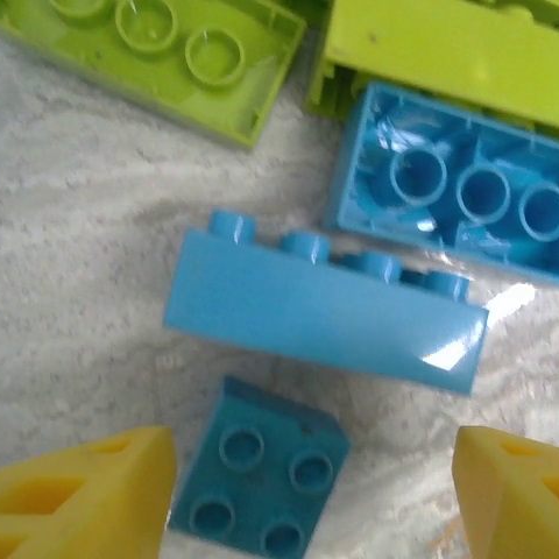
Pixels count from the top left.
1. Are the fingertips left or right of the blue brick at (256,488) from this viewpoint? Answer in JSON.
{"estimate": "right"}
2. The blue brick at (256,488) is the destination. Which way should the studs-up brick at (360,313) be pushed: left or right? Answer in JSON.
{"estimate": "left"}
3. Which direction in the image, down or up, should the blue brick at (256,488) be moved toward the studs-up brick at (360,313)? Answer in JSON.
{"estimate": "up"}
